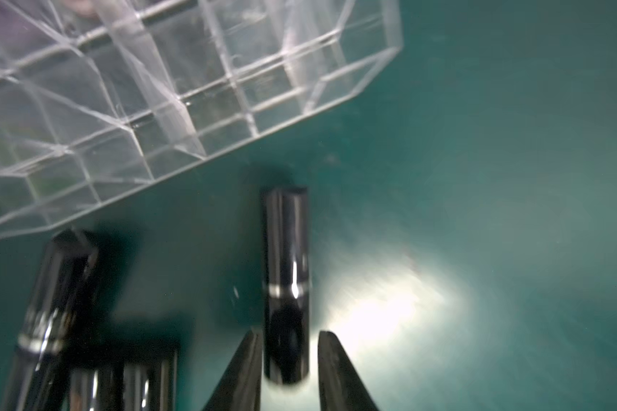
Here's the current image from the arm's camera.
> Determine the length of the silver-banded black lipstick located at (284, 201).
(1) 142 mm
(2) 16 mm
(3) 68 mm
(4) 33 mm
3
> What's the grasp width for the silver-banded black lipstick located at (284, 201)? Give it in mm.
17 mm.
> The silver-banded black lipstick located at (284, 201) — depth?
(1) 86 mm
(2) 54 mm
1
